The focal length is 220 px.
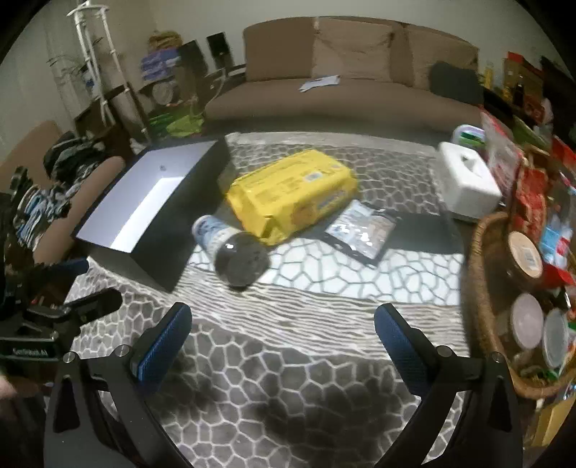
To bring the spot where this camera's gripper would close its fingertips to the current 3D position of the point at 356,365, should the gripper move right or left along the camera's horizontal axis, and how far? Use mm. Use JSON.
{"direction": "right", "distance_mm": 92}

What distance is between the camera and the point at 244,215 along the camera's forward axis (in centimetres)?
38.3

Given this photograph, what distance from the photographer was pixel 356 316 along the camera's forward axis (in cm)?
28.0

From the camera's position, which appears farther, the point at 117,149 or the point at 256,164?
the point at 117,149

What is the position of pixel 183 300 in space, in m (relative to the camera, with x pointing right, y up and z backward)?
(-0.166, -0.102, -0.333)

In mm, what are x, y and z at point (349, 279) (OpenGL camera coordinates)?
(100, -60, -319)

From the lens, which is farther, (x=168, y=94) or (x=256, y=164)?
(x=168, y=94)

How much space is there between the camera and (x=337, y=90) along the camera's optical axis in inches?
36.84

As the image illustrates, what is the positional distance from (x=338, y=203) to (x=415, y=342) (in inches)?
13.47

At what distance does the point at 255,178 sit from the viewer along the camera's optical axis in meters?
0.395

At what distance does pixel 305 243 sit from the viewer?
0.371 metres

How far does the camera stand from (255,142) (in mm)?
638

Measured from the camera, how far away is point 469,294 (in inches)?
9.66

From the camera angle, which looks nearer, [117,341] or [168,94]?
[117,341]

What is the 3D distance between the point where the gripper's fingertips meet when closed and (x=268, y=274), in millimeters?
217

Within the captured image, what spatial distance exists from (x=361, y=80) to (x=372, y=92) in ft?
0.866

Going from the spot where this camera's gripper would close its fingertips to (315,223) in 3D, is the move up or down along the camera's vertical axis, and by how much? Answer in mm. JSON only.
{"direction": "up", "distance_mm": 64}

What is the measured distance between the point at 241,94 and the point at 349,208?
1198mm

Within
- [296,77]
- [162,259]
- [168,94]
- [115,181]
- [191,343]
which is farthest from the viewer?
[168,94]

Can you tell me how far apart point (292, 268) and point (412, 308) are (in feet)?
0.643

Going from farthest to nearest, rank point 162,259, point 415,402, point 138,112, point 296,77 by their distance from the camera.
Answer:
point 296,77 > point 138,112 > point 162,259 > point 415,402

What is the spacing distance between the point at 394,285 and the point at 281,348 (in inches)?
7.42

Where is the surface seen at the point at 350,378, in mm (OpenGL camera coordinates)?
(85, -175, -229)

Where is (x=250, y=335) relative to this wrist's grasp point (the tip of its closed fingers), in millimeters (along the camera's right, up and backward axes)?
(-47, -98, -157)

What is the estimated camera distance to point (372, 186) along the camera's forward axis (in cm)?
44.1

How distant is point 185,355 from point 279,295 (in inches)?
6.73

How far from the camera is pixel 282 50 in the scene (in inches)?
45.13
